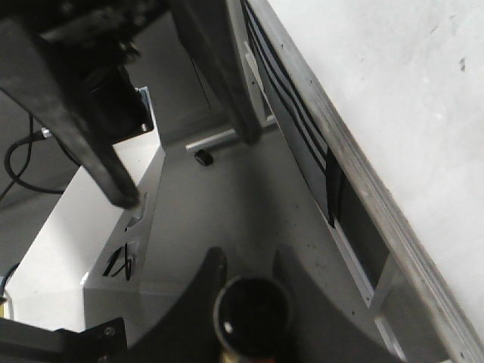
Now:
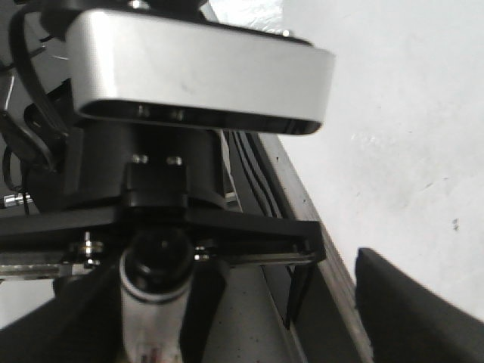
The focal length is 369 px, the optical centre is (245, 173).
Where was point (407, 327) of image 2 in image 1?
on the gripper
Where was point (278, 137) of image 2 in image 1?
[281, 23]
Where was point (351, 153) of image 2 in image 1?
[353, 18]
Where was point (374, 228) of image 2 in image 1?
[379, 91]
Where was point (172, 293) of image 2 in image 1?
on the gripper
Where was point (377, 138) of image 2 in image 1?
out of view
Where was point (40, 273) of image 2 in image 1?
moved
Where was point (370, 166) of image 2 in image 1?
[372, 26]
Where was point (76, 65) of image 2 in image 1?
moved
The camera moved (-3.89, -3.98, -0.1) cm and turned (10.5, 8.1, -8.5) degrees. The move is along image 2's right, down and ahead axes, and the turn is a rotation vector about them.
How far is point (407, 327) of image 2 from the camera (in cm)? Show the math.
Same point in image 1: it moves with the camera, so can't triangulate
Depth by eye ≈ 8.2 cm
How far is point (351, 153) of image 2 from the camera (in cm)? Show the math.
Same point in image 1: (353, 18)
Lens distortion: small
Corrected for the turn = (353, 18) rotated by (-10.5, -8.1, 8.5) degrees = (309, 108)
Disparity in y = 108 − 153 = -45 px
Pixels from centre = 108 − 173 = -65 px
Depth = (focal length × move down − pixels from centre × move ahead) ÷ disparity = (369 × (-3.98) − (-65) × (-0.1)) ÷ (-45) = (-1468.62 − 6.5) ÷ (-45) = -1475.12 ÷ (-45) = 32.8 cm
